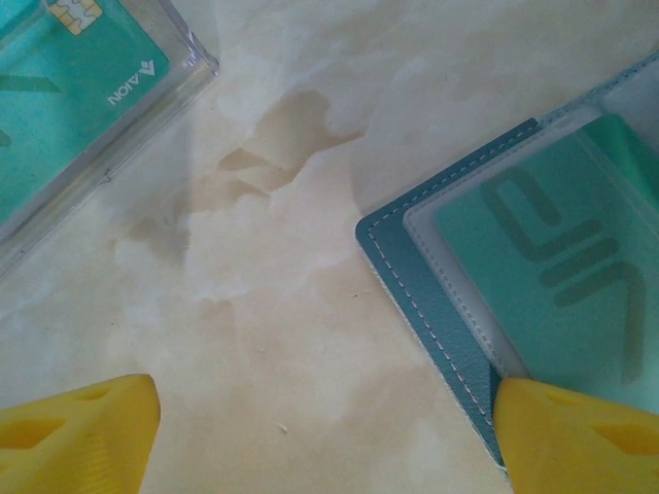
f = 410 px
**The teal credit card near [554, 237] sits on which side of the fingers, left or right?
A) right
B) left**
A

**Along the hand's up/down axis, how far is the teal credit card near [554, 237] from the gripper's pointing line?
A) up by 3.2 cm
B) down by 3.2 cm**
A

**After a 1 cm push forward along its pointing axis, is the end effector still shy of the teal credit card near [554, 237]?
A) Yes
B) No**
A

